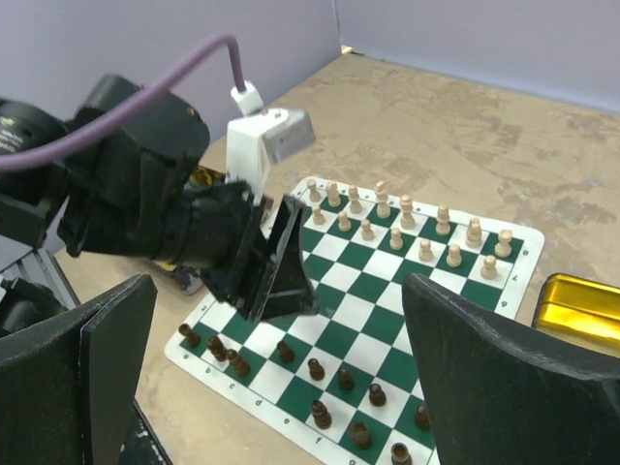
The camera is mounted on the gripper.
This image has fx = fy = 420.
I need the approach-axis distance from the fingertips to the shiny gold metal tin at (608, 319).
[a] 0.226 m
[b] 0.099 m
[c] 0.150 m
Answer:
[b] 0.099 m
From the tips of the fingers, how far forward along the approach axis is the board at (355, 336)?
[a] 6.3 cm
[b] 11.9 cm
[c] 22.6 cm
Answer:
[b] 11.9 cm
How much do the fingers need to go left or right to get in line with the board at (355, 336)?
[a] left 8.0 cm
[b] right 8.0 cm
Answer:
[b] right 8.0 cm
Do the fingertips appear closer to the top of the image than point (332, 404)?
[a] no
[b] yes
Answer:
[b] yes
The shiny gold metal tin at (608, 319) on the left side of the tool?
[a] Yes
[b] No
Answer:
[b] No
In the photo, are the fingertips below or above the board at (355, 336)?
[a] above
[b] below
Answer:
[a] above
